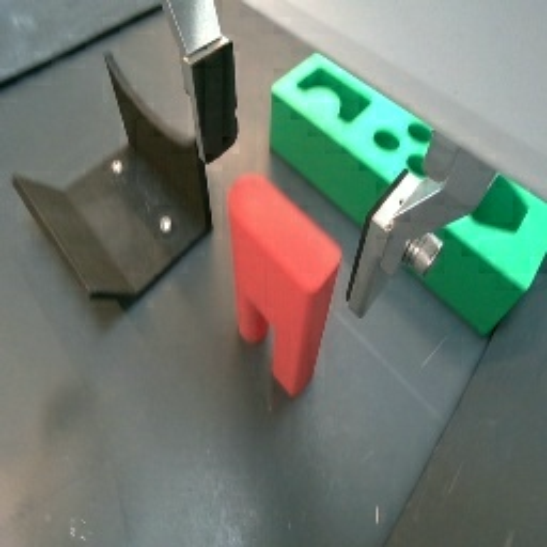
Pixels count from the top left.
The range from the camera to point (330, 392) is 0.229 meters.
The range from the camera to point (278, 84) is 0.301 meters.
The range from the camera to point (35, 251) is 0.276 meters.
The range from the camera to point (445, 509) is 0.177 meters.
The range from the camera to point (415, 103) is 0.074 meters.
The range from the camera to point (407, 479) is 0.205 meters.
